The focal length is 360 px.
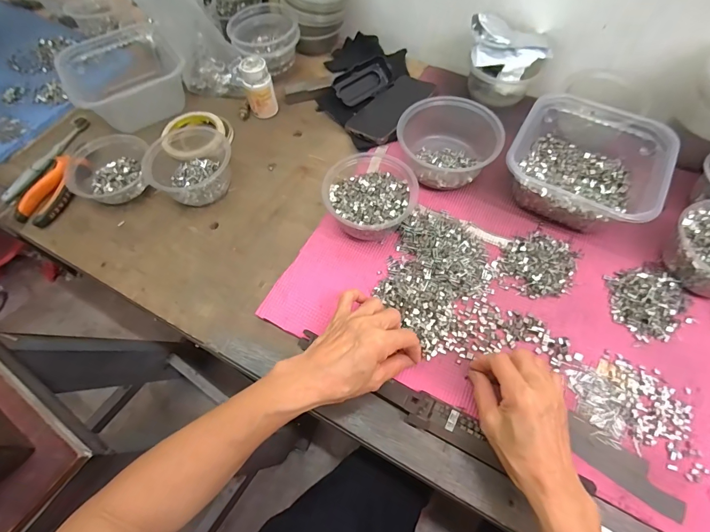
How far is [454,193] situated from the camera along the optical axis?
20.14 inches

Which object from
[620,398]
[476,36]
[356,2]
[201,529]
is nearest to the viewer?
[620,398]

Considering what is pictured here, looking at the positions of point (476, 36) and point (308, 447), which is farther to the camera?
point (308, 447)

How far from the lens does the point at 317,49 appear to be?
0.677 meters

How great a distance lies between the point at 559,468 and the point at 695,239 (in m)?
0.306

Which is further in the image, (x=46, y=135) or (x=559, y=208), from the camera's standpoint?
(x=46, y=135)

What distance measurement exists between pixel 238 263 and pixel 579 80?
54.7 cm

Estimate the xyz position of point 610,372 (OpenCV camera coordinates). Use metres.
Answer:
(0.273, 0.114, 0.389)

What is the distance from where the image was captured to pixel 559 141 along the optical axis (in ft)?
1.707

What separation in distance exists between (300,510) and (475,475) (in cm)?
28.3

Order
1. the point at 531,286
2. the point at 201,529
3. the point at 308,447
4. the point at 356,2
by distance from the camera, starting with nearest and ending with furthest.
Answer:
the point at 531,286, the point at 356,2, the point at 201,529, the point at 308,447

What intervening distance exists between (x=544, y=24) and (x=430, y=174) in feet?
1.023

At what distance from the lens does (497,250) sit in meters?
0.465

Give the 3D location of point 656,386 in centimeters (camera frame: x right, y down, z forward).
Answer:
(31.5, 12.6, 38.0)

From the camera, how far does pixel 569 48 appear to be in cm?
55.5

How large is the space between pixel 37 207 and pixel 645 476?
79.7cm

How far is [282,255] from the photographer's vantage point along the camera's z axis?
0.487m

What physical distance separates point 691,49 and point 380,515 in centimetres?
75.4

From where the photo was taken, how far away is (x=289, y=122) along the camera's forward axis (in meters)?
0.600

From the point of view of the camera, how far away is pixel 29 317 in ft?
3.967

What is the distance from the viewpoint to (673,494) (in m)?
0.335

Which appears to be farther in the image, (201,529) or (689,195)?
(201,529)

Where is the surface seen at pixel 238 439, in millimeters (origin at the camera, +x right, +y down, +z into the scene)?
(-100, 149, 313)
